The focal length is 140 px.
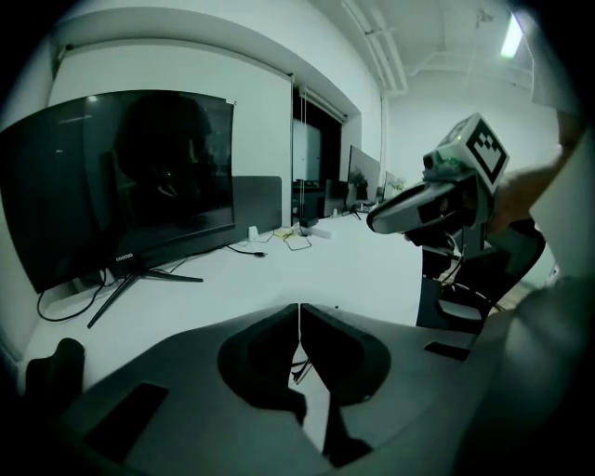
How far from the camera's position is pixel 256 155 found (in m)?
0.701

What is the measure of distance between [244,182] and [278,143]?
1.657 ft

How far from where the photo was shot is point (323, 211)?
3.033 ft

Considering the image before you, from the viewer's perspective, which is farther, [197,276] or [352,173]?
[352,173]

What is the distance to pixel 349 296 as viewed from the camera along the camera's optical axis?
12.14 inches

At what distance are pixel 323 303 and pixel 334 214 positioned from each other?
80.9cm

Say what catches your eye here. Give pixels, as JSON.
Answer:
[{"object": "glasses", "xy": [298, 369]}]

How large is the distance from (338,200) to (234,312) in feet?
3.128

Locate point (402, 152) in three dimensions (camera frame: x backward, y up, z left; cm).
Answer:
(-205.7, 164.7, -194.7)

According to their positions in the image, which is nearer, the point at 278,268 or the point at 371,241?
the point at 278,268

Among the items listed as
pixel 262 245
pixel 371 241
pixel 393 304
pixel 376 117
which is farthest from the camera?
pixel 376 117

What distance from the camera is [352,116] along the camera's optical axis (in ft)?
4.069

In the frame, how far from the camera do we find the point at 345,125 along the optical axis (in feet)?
4.344

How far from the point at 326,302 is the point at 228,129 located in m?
0.498

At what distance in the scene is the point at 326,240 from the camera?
606mm

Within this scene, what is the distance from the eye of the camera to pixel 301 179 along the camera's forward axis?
1.200 meters

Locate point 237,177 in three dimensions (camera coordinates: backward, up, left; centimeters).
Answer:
(-44.6, 21.7, 21.6)

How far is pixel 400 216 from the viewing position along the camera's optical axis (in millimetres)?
137
